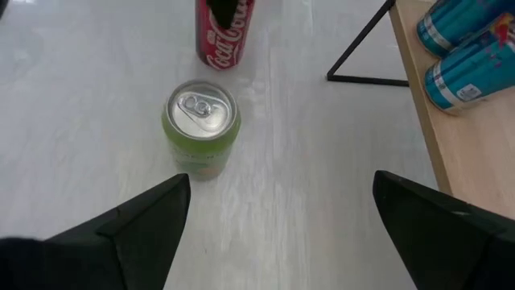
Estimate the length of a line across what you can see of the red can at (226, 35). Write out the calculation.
Actual size ≈ 6.3 cm
Endpoints: (196, 35), (246, 35)
Size in pixels = 246 - 196 = 50 px
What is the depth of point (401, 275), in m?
0.328
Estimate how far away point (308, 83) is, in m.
0.400
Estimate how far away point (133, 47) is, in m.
0.360
